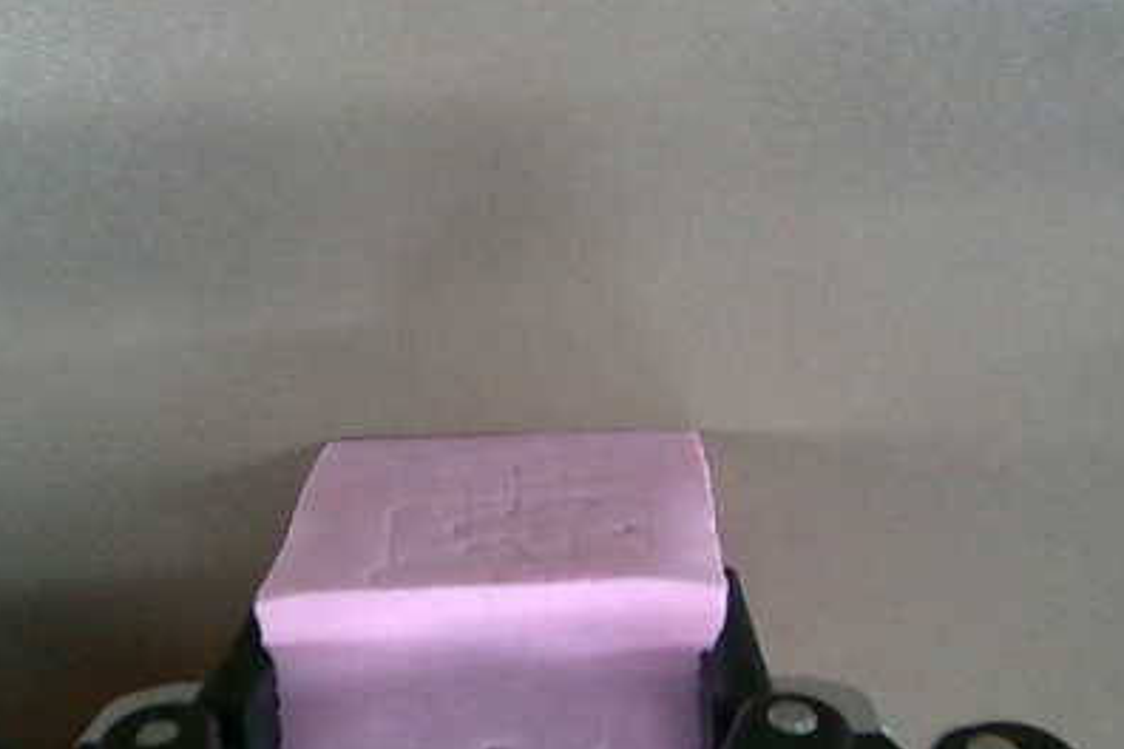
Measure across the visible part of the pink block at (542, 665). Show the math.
Real size ≈ 5.0 cm
Opposite edges: (279, 665), (696, 665)
Size in the image = 696 - 279 = 417 px
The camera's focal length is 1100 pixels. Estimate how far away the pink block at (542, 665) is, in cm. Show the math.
Depth = focal length * real size / size in the image = 1100 * 5.0 / 417 = 13.2 cm
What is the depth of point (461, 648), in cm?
12.9
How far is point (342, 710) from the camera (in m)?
0.13
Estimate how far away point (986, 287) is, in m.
0.18
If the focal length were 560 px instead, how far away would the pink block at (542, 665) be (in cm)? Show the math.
Depth = focal length * real size / size in the image = 560 * 5.0 / 417 = 6.7 cm
